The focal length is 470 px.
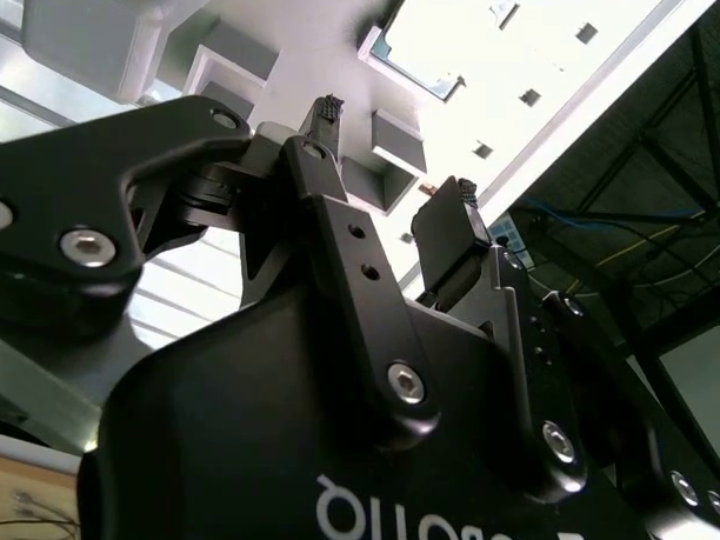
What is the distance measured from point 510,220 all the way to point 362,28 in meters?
1.08

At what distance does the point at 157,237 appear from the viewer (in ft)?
0.35

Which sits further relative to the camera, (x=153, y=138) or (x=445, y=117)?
(x=445, y=117)

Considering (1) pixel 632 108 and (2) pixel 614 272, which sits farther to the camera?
(2) pixel 614 272

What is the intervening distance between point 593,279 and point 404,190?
128.8 centimetres

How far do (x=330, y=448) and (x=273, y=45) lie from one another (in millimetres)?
226

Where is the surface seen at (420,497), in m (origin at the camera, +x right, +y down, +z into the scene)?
(0.009, 0.032, 0.066)

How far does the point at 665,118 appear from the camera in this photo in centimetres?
106.4

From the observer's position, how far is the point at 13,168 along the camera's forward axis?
6.7 cm

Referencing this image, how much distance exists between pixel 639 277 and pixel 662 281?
0.08m

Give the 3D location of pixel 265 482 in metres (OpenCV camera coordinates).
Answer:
(-0.012, 0.026, 0.057)

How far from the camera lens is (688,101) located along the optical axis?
103.7 cm

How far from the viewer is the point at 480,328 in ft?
0.36

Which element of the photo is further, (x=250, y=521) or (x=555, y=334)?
(x=555, y=334)

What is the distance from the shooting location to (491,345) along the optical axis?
0.10m

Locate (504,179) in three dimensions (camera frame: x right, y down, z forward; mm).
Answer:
(91, -58, 297)

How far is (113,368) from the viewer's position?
64 millimetres

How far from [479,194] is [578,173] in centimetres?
98.8

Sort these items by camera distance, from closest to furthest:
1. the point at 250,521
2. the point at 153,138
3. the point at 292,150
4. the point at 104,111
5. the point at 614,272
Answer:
the point at 250,521 → the point at 153,138 → the point at 292,150 → the point at 104,111 → the point at 614,272

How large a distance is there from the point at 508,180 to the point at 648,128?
39.64 inches

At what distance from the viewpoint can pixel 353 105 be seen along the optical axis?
260mm

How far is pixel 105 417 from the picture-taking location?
0.06m

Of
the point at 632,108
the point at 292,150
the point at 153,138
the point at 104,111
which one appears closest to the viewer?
the point at 153,138
